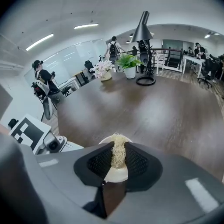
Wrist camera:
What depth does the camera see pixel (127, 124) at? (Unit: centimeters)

About 24.1 centimetres

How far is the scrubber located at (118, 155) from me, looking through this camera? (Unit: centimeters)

About 9.8 centimetres

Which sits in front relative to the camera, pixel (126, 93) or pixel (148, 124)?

Pixel (148, 124)

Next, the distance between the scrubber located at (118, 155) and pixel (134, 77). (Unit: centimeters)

About 57.5 centimetres

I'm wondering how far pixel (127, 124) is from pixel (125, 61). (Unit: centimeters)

About 48.6 centimetres

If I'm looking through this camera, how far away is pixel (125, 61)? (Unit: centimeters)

About 43.5 centimetres

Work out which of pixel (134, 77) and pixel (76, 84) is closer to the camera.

Pixel (134, 77)

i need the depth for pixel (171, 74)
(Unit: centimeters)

About 172.6 centimetres

